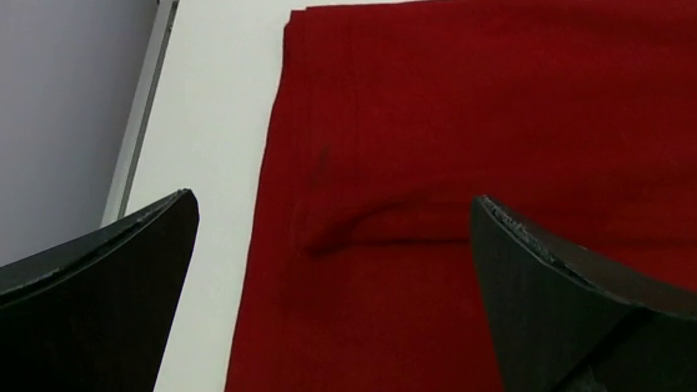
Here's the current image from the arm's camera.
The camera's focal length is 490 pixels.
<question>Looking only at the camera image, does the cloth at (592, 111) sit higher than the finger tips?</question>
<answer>yes</answer>
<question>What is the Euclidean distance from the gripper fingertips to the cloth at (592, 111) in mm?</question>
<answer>152</answer>
